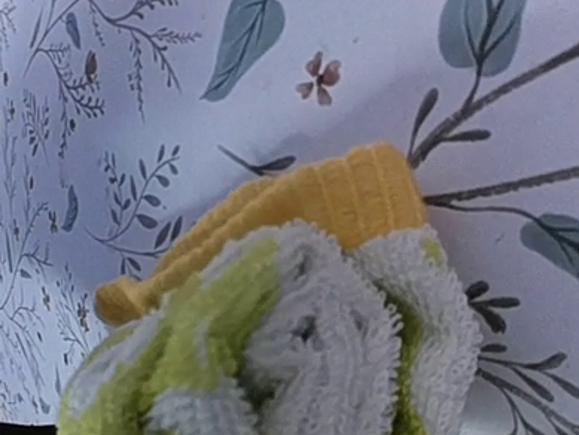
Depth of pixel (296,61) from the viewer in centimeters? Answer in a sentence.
I'd estimate 10.2 cm.
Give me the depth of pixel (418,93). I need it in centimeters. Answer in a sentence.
It's 8.3 cm away.
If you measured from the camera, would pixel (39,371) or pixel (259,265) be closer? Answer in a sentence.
Pretty sure it's pixel (259,265).
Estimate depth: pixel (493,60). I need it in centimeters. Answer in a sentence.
It's 7.3 cm away.
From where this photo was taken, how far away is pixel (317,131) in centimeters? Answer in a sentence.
It's roughly 10.1 cm from the lens.
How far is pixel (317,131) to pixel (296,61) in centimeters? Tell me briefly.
Somewhere around 1.6 cm.
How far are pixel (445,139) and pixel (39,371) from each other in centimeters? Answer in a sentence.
My estimate is 30.7 cm.
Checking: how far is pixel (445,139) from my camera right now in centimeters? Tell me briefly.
Around 8.1 cm.
